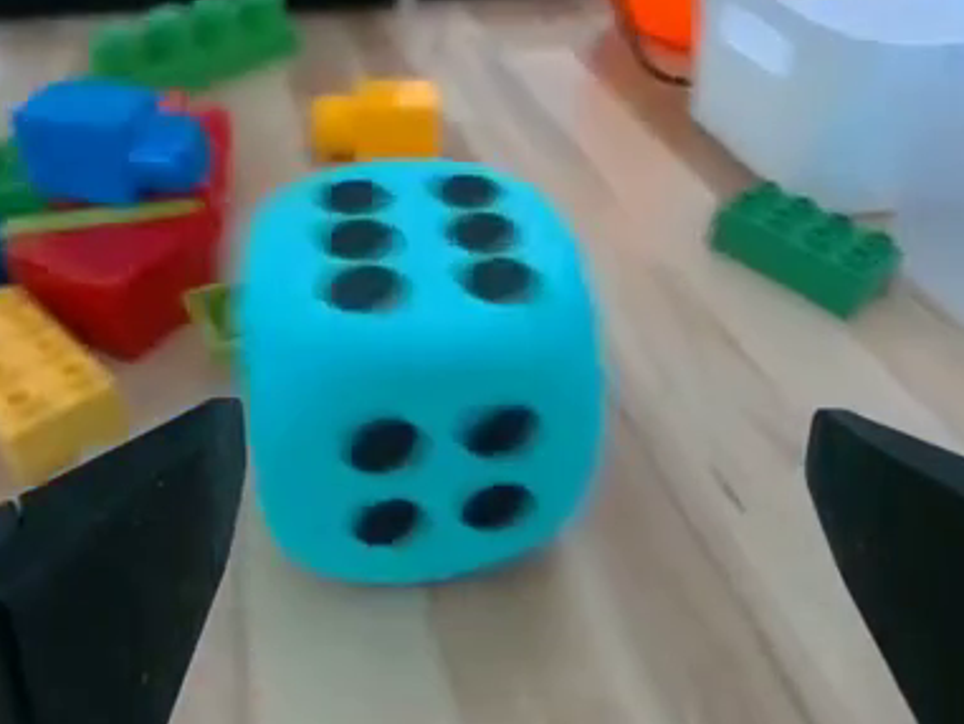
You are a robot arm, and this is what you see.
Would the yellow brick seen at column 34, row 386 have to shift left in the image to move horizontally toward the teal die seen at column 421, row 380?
no
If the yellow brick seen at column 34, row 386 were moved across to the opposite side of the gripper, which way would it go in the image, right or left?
right
